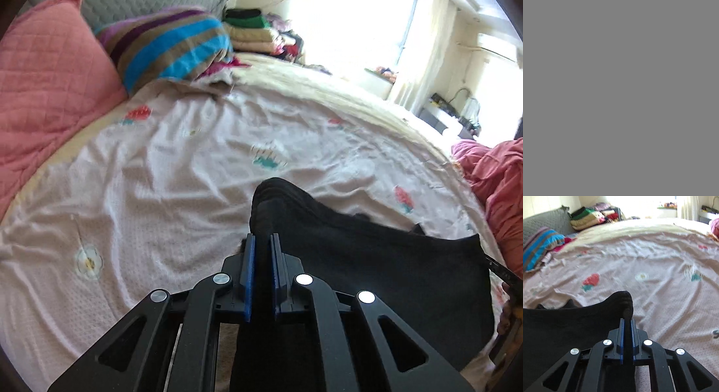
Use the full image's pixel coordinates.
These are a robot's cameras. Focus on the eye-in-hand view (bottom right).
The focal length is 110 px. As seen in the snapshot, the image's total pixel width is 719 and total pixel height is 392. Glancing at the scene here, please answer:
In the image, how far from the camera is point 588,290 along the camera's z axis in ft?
0.91

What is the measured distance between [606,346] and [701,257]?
15.25 inches

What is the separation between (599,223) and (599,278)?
158.6cm

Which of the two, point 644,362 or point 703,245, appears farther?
point 703,245

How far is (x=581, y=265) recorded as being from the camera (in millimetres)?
389

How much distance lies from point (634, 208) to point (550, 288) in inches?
102.29

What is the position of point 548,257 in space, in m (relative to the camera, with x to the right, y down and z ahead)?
(-0.502, -0.250, 0.570)

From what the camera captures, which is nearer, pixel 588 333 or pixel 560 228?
pixel 588 333

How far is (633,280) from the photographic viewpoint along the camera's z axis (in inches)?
10.53

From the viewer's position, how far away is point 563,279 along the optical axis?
33.4 centimetres

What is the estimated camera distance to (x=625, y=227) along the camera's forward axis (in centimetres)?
85.2

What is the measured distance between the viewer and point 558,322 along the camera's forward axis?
19.1 cm

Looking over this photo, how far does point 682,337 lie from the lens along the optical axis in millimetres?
138

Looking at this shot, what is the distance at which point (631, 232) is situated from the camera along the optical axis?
657 mm

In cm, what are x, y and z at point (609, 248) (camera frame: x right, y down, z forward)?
(-5.6, -21.0, 44.9)

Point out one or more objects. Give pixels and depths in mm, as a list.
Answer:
- black garment [550,330]: 179 mm
- sheet [662,279]: 245 mm

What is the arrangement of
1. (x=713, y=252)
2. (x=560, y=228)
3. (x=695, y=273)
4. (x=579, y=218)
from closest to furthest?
1. (x=695, y=273)
2. (x=713, y=252)
3. (x=560, y=228)
4. (x=579, y=218)

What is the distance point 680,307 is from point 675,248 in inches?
11.10
